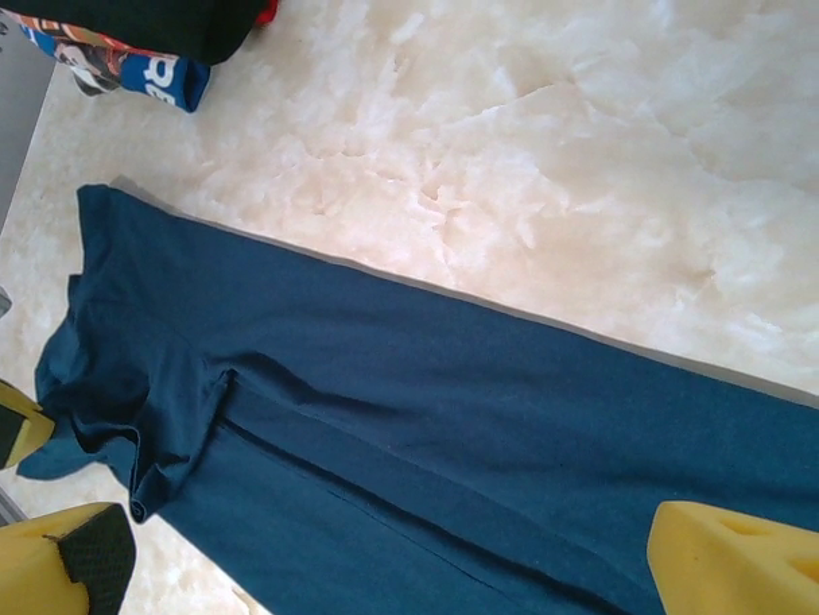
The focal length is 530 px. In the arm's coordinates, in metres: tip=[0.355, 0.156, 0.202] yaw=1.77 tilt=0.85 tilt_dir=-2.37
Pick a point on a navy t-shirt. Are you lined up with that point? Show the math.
Navy t-shirt: pixel (429, 405)
Going straight down, the gripper lands at: (596, 481)
Error right in the picture: about -0.086 m
Error up in the picture: about 0.040 m
Picture right, in the arm's axes = (cos(yaw), sin(yaw)) = (cos(1.77), sin(1.77)) = (-0.198, 0.980)
Picture up, in the arm's axes = (-sin(yaw), cos(yaw)) = (-0.980, -0.198)
Move = error right * picture right + error up * picture up = -0.086 * (-0.198, 0.980) + 0.040 * (-0.980, -0.198) = (-0.022, -0.092) m
New position = tip + move = (0.355, 0.156) + (-0.022, -0.092) = (0.333, 0.064) m
Distance to move = sqrt((-0.022)^2 + (-0.092)^2) = 0.095 m
Lined up (within 0.02 m)? 0.095 >= 0.02, so no
